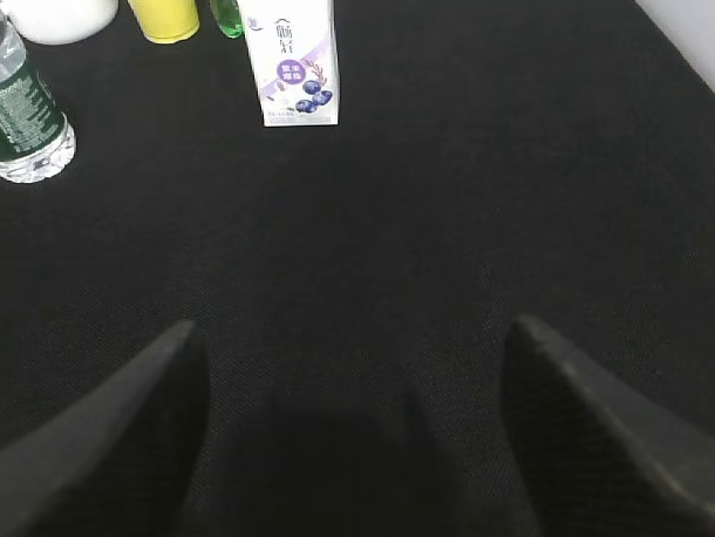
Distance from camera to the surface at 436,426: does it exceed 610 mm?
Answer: No.
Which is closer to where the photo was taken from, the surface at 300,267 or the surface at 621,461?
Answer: The surface at 621,461.
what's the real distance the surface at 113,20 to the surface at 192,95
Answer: 128 mm.
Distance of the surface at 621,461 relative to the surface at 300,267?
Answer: 264 mm.
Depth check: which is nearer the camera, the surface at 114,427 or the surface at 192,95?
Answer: The surface at 114,427.
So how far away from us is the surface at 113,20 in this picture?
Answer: 476 mm.
